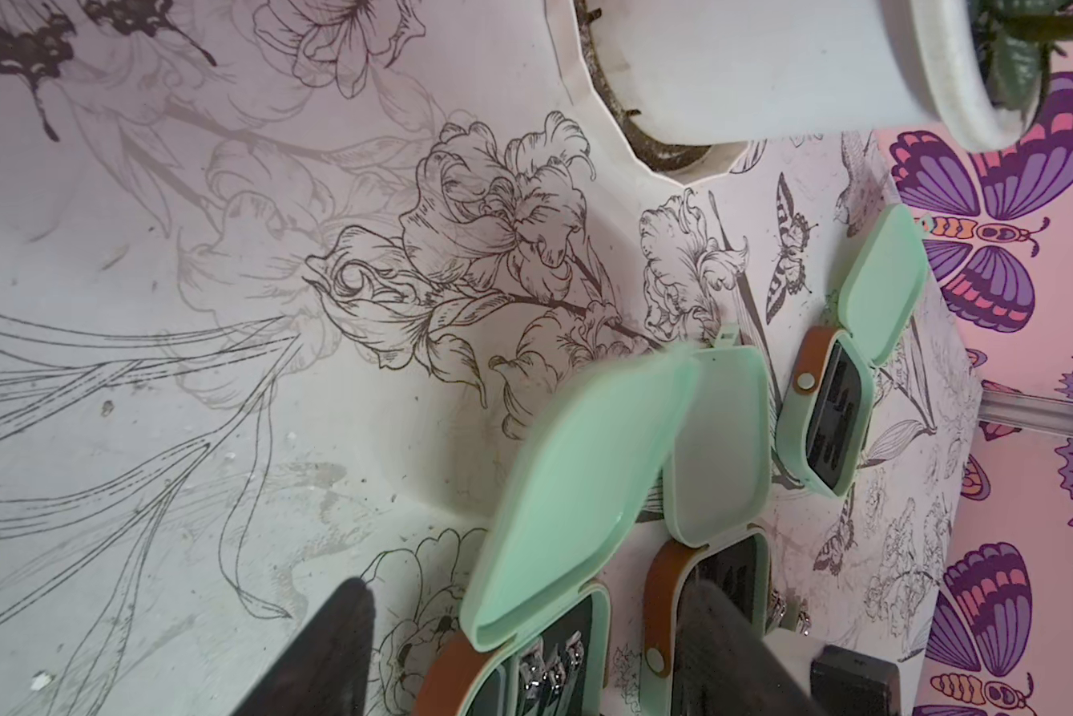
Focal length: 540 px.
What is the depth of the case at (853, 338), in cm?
40.3
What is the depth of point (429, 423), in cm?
21.9
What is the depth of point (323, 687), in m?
0.073
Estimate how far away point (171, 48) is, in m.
0.158
